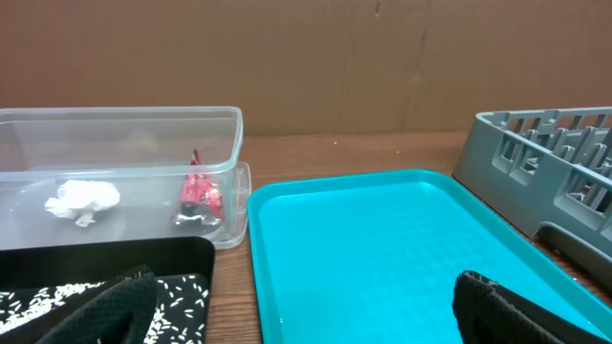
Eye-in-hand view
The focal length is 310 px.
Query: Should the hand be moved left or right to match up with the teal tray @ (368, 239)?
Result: Horizontally, the teal tray @ (368, 239) is offset from the gripper to the right.
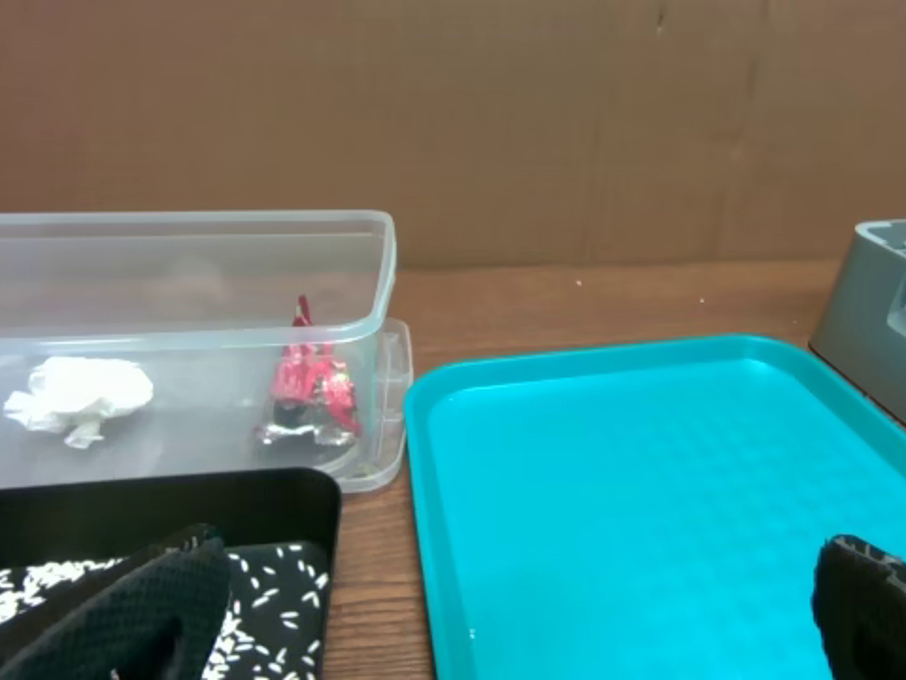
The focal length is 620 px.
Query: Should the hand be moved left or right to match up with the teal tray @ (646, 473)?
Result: Horizontally, the teal tray @ (646, 473) is offset from the gripper to the right.
